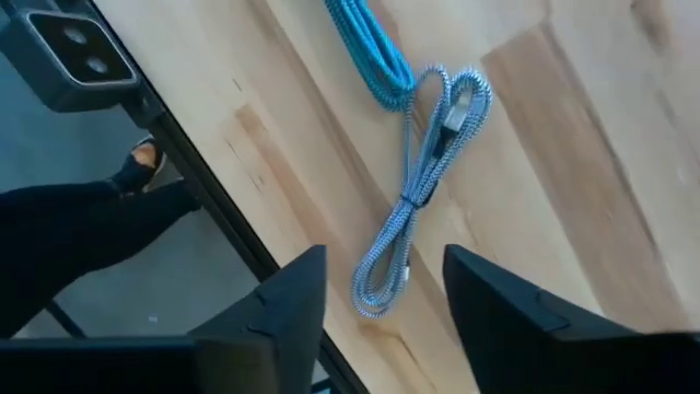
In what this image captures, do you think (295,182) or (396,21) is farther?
(295,182)

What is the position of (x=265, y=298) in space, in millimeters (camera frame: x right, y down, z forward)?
(-18, 20, 71)

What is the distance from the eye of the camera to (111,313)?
4.689 feet

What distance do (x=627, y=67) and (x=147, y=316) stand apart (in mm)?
1668

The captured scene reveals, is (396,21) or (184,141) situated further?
(184,141)

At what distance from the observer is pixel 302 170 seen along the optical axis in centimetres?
23.9

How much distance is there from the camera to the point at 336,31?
20.8 centimetres

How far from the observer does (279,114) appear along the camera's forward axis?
8.99 inches

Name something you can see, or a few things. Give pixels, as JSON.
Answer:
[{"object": "grey-white cable", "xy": [421, 197]}]

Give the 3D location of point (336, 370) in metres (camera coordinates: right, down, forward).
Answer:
(-0.017, 0.143, 0.291)

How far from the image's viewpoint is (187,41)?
222mm

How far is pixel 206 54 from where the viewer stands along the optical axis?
8.77 inches

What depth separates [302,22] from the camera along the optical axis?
209 millimetres

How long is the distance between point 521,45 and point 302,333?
19.6 centimetres

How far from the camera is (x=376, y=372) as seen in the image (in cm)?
28.7

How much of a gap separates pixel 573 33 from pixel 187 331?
1589 millimetres
